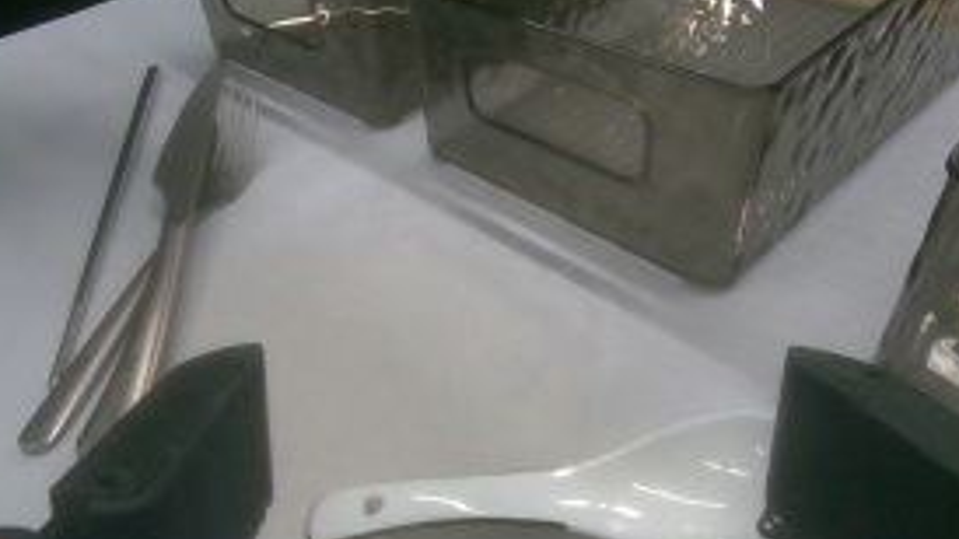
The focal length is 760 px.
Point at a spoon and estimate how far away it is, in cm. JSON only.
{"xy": [666, 498], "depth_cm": 21.1}
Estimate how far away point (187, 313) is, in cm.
28.2
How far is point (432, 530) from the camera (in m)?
0.21
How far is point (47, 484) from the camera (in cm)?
23.2
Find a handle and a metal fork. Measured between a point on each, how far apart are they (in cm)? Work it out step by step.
Handle: at (376, 505), depth ≈ 21.2 cm
Metal fork: at (232, 155), depth ≈ 35.0 cm
Gap in the image plane ≈ 15.3 cm
Depth gap = 35.0 - 21.2 = 13.8 cm
Total distance = √(gap in the image plane² + depth gap²) = √(15.3² + 13.8²) = 20.6 cm
